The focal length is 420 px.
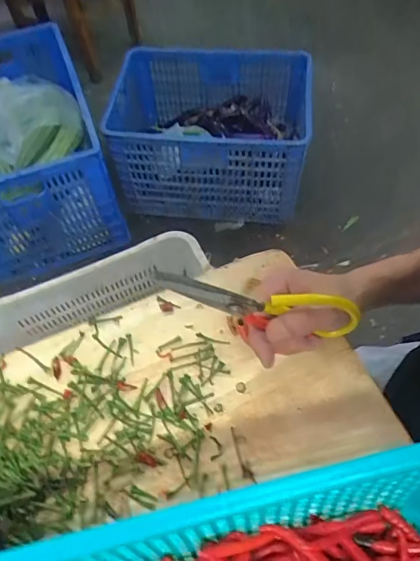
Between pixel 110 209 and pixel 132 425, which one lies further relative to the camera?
pixel 110 209

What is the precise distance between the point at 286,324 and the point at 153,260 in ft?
2.684

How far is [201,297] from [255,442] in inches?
6.13

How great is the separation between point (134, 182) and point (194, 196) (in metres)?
0.202

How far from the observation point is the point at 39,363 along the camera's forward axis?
43.4cm

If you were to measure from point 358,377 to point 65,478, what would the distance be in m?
0.287

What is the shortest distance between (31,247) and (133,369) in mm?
1016

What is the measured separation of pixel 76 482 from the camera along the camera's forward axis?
37.4cm

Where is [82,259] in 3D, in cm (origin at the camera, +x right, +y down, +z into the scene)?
(-43.9, -7.1, 145.5)

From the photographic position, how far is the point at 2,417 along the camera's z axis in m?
0.409

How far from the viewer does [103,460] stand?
38.4 centimetres

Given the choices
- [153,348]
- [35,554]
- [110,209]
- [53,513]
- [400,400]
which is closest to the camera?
[35,554]

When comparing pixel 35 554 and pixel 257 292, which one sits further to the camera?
pixel 257 292

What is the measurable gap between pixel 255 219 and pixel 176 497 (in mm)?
1122

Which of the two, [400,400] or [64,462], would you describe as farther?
[400,400]

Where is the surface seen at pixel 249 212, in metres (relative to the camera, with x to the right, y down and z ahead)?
(0.132, -0.224, 1.386)

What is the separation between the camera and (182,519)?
259 mm

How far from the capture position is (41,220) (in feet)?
3.994

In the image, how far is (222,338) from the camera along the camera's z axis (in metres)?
0.439

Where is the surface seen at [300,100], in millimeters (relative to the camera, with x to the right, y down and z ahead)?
(293, -585, 1369)

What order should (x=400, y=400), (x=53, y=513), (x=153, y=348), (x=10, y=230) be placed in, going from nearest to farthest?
(x=53, y=513)
(x=153, y=348)
(x=400, y=400)
(x=10, y=230)

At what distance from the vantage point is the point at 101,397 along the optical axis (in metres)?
0.411

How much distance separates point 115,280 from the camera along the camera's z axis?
1124 millimetres
